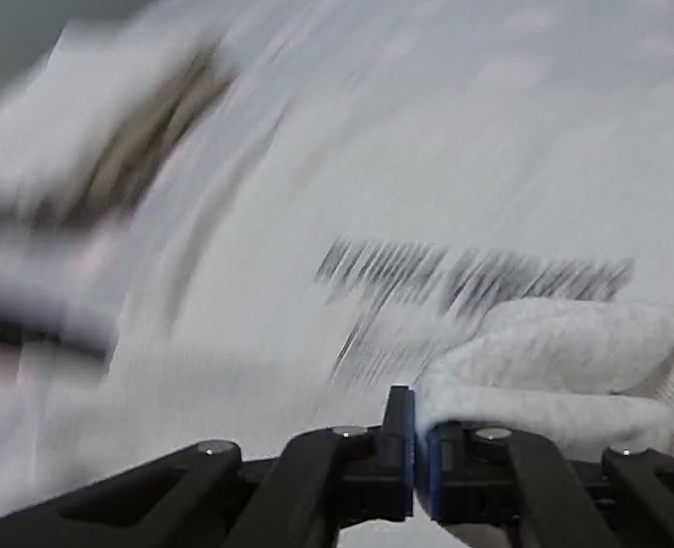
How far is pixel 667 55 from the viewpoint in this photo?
1.912ft

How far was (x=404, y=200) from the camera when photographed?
0.514 metres

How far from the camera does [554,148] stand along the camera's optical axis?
51.2 cm

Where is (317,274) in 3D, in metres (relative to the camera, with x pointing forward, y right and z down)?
(0.474, -0.015, 0.001)

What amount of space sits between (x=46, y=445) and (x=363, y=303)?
272 mm

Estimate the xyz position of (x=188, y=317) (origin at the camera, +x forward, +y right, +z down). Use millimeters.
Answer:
(480, -118, 34)

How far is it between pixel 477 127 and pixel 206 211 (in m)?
0.269

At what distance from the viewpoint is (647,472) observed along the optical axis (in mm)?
78

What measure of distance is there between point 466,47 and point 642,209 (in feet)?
1.193

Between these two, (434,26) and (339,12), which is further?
(339,12)

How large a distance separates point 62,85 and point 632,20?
729 mm

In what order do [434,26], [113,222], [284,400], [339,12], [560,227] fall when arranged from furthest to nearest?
[339,12]
[434,26]
[113,222]
[560,227]
[284,400]

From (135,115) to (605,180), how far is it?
1.648 feet

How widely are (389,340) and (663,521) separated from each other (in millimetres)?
343

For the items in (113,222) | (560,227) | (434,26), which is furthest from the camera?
(434,26)

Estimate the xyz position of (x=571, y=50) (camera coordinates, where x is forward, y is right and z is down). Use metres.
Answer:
(0.638, 0.263, -0.257)

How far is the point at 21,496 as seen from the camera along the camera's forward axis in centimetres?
41.0

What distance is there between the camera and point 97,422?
1.314ft

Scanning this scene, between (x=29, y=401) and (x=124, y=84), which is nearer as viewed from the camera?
(x=29, y=401)

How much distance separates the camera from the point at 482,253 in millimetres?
441

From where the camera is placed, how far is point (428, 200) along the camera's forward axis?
1.657 feet

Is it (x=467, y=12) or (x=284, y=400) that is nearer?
(x=284, y=400)

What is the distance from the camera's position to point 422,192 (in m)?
0.515
